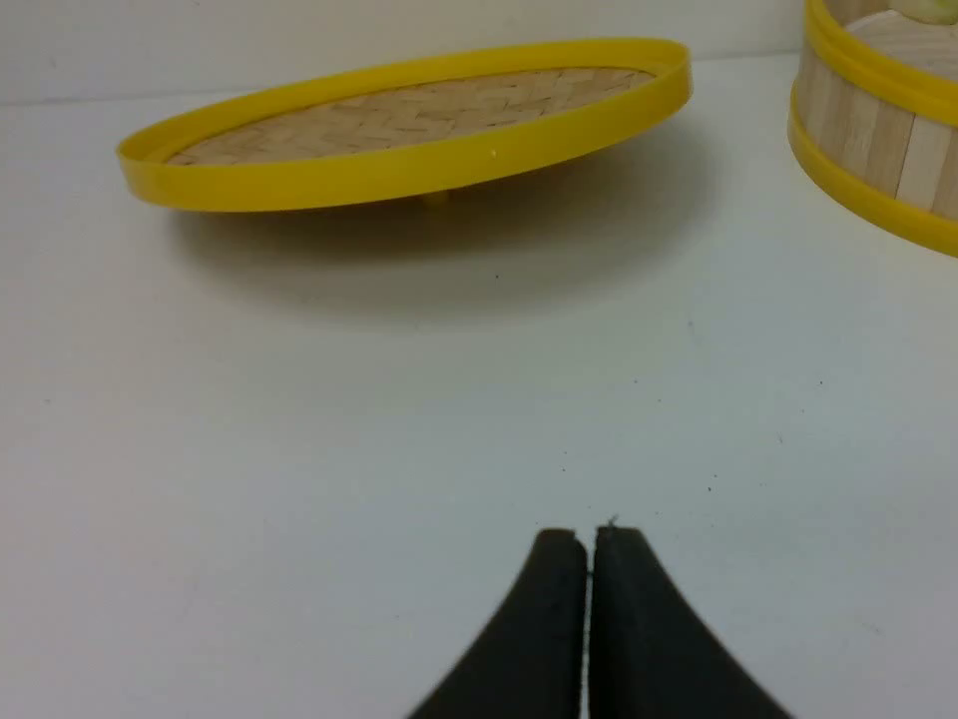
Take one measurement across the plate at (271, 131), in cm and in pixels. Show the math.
Actual size ≈ 22.7 cm
Edges: (128, 180), (689, 78)
Size in the image = sqrt((689 - 128)^2 + (180 - 78)^2) = 570 px
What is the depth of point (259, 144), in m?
0.434
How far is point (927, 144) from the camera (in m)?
0.391
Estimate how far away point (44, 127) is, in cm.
50.3
